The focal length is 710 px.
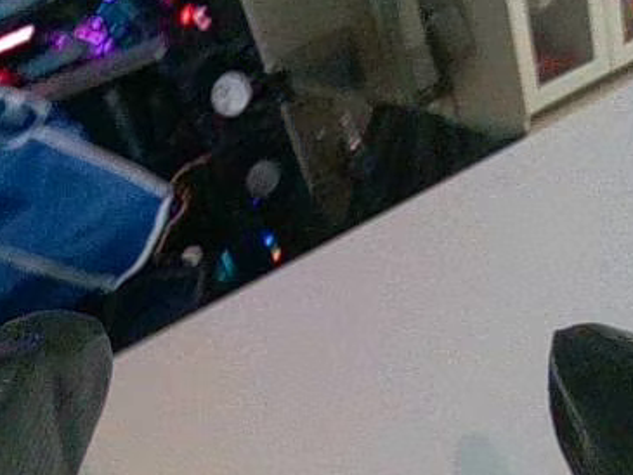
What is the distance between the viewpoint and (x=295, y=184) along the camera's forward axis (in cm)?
97.0

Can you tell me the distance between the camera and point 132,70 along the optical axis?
0.90 m

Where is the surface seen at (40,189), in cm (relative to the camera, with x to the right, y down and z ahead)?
(-25.5, -4.4, 64.0)

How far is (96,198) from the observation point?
2.167 feet

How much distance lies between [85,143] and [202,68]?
25.2cm

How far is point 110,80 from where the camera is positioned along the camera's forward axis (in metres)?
0.89

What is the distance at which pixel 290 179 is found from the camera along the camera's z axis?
0.97m

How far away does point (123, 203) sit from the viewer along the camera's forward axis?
67.3 centimetres

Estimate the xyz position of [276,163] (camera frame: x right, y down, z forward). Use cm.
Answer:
(-5.4, -9.8, 95.3)

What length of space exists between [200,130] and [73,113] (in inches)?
6.36

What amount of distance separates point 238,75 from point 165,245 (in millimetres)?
288

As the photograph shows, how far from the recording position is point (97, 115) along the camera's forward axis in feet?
2.95

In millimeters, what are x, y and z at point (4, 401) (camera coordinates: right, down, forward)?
(-32, 17, 68)

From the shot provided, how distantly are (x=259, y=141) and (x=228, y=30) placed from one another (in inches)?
9.66

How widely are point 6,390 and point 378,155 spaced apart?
0.78 m

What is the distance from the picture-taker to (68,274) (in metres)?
0.64

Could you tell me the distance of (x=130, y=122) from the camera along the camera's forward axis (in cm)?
91.5
